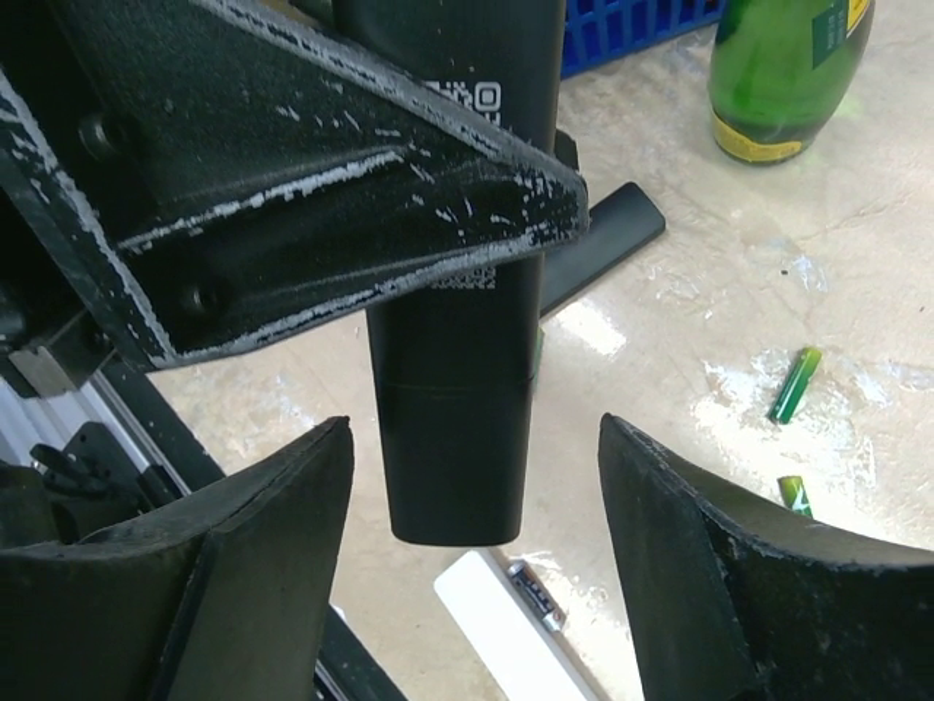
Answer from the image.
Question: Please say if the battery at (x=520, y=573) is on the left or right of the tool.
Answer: Right

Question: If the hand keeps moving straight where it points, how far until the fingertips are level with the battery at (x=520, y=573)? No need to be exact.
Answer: Roughly 4 cm

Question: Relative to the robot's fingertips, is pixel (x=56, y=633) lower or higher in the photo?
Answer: Lower

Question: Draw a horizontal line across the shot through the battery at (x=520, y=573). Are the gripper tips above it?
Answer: Yes

